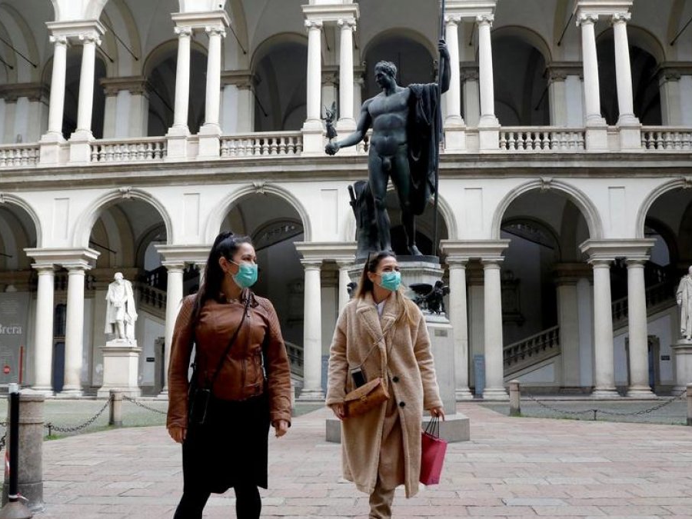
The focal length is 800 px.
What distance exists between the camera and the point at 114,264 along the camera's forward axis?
95.6 feet

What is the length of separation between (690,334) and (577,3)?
1023 cm

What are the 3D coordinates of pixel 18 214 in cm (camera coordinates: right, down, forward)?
(-1183, -161, 2944)

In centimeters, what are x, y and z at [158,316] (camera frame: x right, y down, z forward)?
(-656, 200, 2845)

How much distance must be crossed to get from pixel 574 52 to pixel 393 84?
1901 cm

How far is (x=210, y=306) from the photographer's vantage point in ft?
13.3

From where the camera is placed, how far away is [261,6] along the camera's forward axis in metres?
28.0

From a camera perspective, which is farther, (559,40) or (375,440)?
(559,40)

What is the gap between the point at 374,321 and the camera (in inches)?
175

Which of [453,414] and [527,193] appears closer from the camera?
[453,414]

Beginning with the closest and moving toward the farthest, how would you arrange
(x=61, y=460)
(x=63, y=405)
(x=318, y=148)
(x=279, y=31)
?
(x=61, y=460), (x=63, y=405), (x=318, y=148), (x=279, y=31)

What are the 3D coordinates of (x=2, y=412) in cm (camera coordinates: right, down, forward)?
(-732, 327, 1742)

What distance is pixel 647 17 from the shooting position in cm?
2671

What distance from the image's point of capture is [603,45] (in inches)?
1146

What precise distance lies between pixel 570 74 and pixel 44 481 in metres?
23.6

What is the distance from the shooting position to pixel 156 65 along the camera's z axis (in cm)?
2963

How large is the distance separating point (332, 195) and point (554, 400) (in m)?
8.40

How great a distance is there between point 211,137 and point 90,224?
176 inches

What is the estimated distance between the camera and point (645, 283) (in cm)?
2860

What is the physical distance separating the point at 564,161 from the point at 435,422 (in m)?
18.9

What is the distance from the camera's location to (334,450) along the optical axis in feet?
29.9

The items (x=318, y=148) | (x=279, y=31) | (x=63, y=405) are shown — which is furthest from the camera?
(x=279, y=31)
